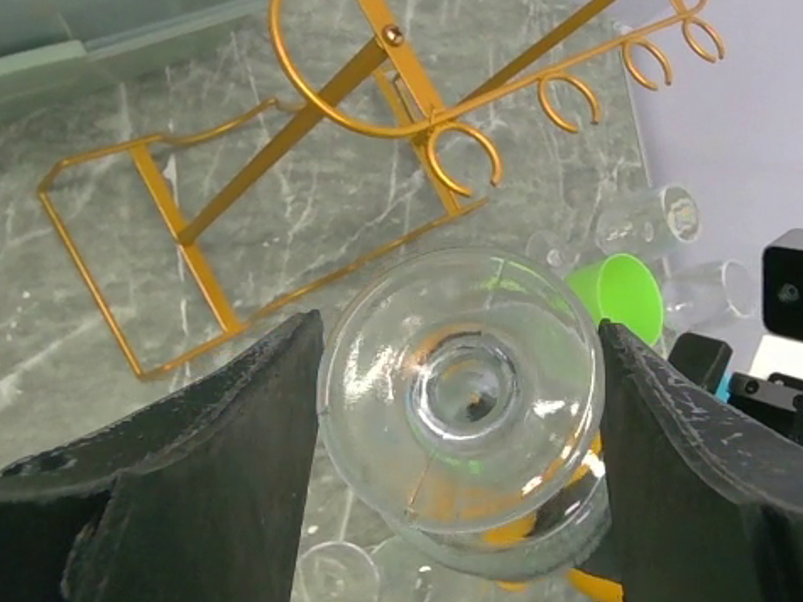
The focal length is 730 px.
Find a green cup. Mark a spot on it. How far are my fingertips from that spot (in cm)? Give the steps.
Where the fingertips would meet: at (465, 334), depth ≈ 14.9 cm
Green cup: at (614, 284), depth ≈ 64.7 cm
Ahead = object depth - fingertip depth = 64.7 - 14.9 = 49.8 cm
Right of the fingertips ≈ 11.2 cm
Down from the fingertips ≈ 1.5 cm
Distance = √(ahead² + right² + down²) = √(49.8² + 11.2² + 1.5²) = 51.1 cm
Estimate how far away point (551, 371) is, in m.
0.14
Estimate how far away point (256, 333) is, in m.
0.57
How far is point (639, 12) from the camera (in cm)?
102.2
